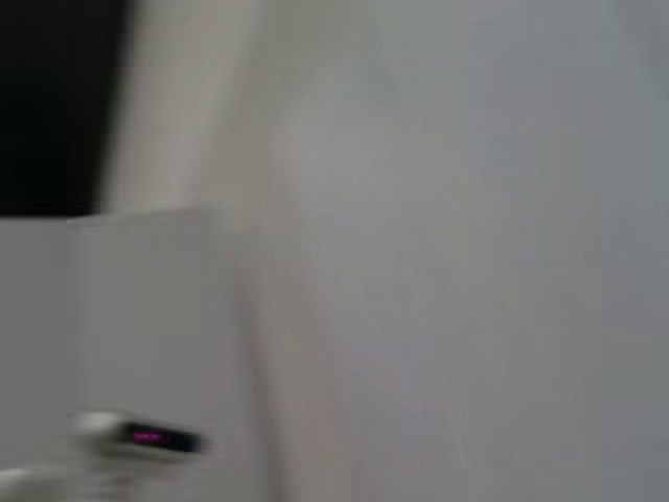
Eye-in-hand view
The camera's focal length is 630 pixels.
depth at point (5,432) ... 139 cm.
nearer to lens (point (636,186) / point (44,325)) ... Point (636,186).
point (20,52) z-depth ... 250 cm.
